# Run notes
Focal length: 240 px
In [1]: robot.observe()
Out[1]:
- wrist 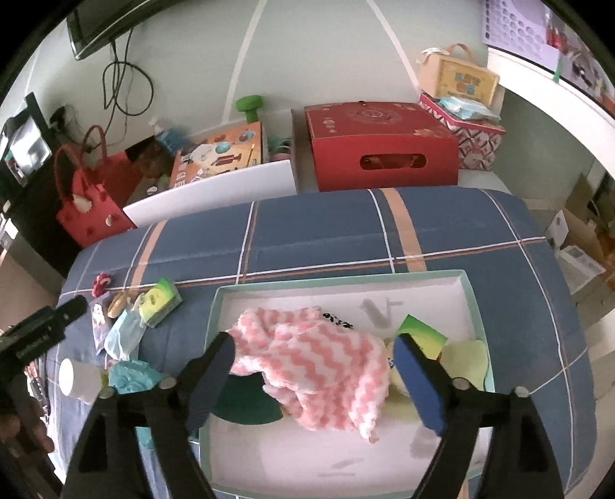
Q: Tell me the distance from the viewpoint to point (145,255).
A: 14.2 in
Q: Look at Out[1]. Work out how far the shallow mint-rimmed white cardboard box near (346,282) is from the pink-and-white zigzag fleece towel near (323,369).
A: 4.9 in
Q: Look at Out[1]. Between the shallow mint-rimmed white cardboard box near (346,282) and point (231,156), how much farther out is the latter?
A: 7.5 in
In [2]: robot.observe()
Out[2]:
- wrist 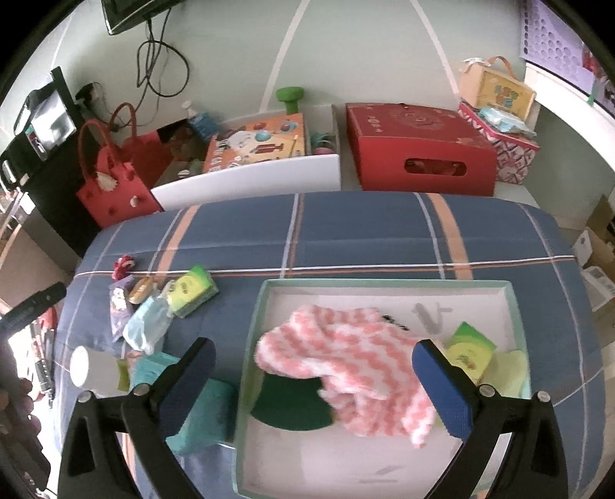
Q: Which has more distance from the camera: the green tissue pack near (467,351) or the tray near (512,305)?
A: the tray
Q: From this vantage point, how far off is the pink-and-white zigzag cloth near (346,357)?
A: 5.7 in
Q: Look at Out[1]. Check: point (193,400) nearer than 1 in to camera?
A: nope
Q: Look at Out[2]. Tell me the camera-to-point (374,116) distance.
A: 17.9 in
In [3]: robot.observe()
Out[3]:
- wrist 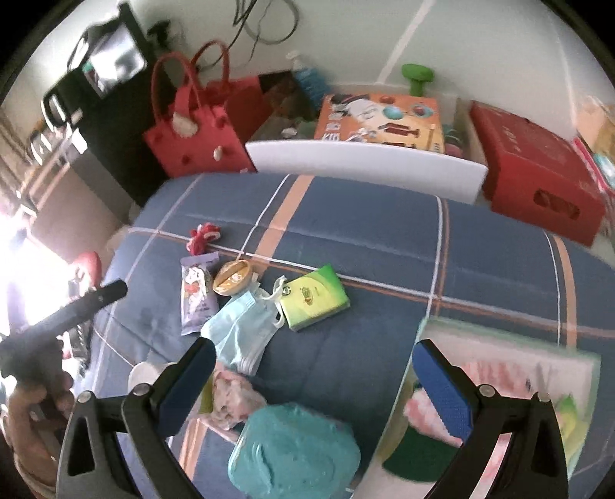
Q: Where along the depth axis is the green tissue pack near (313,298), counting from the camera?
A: 9.2 in
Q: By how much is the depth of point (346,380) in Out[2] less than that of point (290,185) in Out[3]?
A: 8.5 in
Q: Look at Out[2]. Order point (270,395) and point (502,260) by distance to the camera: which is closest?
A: point (270,395)
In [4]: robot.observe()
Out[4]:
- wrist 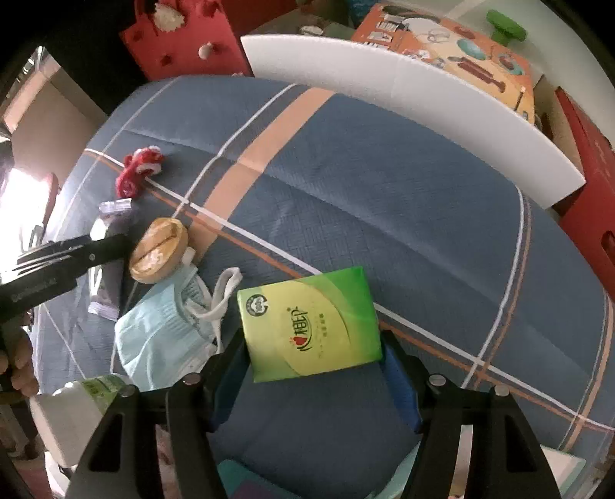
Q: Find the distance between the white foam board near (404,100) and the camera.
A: 6.8 in
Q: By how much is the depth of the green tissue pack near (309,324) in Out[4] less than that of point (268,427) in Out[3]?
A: 0.9 in
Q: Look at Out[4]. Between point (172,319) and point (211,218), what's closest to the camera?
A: point (172,319)
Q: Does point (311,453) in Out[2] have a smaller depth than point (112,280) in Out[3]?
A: yep
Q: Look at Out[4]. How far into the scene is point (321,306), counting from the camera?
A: 4.3 in
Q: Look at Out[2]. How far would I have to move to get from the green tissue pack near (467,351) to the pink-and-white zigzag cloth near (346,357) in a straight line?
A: 4.9 in
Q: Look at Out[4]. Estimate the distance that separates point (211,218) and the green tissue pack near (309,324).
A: 4.1 in
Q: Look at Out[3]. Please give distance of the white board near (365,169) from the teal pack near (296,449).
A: 14.5 in
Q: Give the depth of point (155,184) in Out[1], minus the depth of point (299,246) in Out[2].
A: 5.8 in
